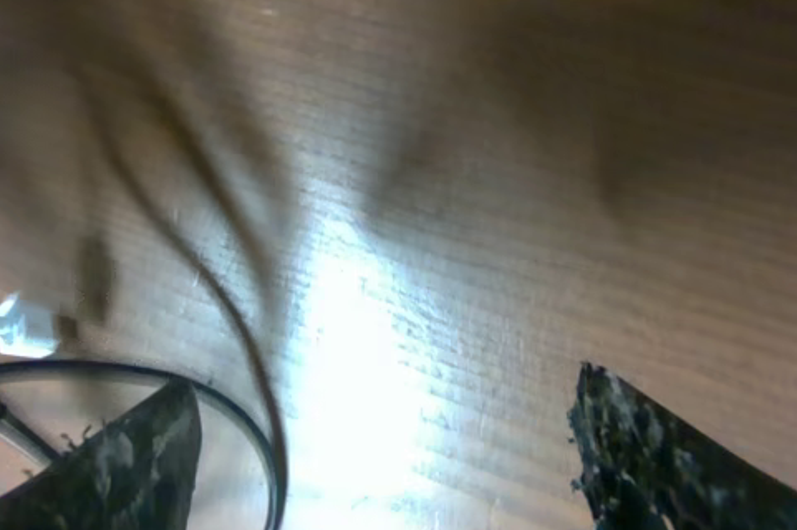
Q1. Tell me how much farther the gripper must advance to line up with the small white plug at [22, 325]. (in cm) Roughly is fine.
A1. 7

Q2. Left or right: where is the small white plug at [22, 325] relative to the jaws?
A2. left

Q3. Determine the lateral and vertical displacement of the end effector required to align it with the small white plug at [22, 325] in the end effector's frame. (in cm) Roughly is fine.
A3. 12 to the left and 3 down

